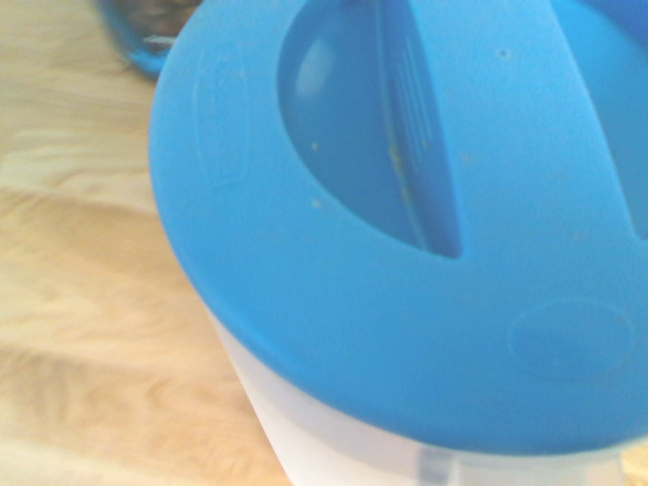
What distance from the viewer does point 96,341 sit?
0.354m

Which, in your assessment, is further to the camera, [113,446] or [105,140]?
[105,140]

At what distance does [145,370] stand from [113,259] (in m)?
0.073

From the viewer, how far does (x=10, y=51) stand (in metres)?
0.450

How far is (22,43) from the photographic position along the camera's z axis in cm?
45.4

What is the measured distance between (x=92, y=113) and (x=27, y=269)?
0.118 m

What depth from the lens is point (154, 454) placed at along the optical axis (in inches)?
12.90

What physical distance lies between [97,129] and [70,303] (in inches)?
4.94

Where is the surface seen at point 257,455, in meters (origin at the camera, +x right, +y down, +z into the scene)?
(-0.035, 0.115, 0.327)

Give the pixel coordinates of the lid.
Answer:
(486, 273)

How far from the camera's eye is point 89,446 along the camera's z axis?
329 millimetres

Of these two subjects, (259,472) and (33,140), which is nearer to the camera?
(259,472)

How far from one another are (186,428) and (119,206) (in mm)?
148

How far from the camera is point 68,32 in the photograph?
458 mm

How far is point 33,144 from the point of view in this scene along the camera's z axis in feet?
1.358

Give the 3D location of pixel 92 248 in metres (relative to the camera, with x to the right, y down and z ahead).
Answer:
(-0.143, 0.007, 0.380)

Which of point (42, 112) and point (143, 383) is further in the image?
point (42, 112)

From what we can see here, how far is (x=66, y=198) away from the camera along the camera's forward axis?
0.395m
